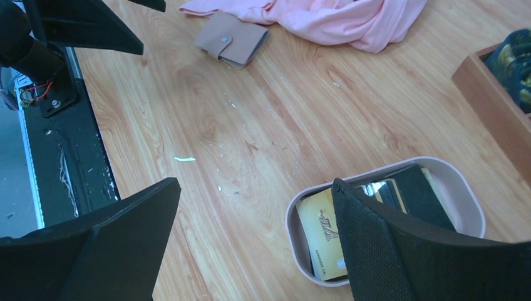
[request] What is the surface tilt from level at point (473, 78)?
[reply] Approx. 88°
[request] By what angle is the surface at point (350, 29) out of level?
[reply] Approx. 44°
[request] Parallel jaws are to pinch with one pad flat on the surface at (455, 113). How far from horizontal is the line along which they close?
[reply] Approx. 90°
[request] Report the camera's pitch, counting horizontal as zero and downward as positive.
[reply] Approx. 68°
